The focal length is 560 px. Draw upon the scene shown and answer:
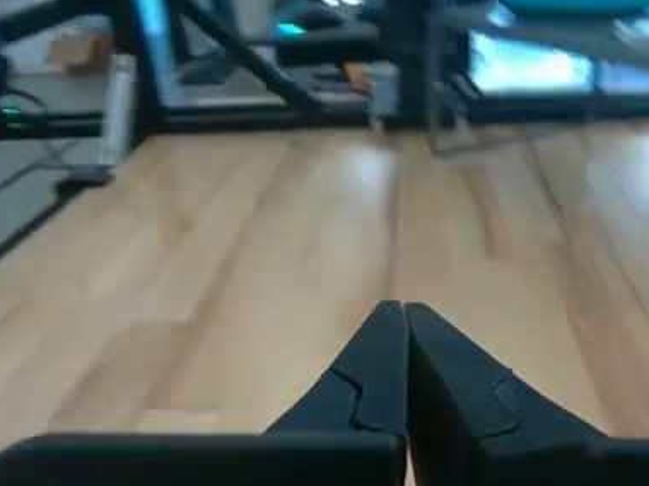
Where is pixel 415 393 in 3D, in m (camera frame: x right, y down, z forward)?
(0.014, 0.022, 0.082)

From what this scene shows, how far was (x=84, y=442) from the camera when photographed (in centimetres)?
3.6

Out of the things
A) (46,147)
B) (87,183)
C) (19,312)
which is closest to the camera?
(19,312)

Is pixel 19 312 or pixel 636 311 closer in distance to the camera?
pixel 636 311

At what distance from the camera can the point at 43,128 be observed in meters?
0.795

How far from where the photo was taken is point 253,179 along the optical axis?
1.946 ft

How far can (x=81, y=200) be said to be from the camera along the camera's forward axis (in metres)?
0.584

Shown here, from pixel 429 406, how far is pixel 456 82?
660 millimetres

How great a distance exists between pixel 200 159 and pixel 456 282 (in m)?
0.386

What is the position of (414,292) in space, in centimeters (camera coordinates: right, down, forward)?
(6.3, 3.4, 38.6)

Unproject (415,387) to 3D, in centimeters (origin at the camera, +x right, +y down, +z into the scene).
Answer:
(1.4, 2.1, 8.2)

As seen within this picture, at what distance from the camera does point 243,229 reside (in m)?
0.494

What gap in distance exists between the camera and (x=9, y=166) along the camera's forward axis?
2.275 ft

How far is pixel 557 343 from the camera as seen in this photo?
327mm

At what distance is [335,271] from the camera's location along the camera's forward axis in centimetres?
42.0

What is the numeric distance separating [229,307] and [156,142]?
16.33 inches

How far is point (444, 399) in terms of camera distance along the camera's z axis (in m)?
0.069

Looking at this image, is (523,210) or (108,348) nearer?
(108,348)

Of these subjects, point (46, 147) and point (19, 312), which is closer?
point (19, 312)

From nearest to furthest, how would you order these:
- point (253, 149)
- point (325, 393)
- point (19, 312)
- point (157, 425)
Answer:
1. point (325, 393)
2. point (157, 425)
3. point (19, 312)
4. point (253, 149)

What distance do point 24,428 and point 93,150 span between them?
0.491m

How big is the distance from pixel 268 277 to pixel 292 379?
11.5 centimetres

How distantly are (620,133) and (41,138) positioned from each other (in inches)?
29.99
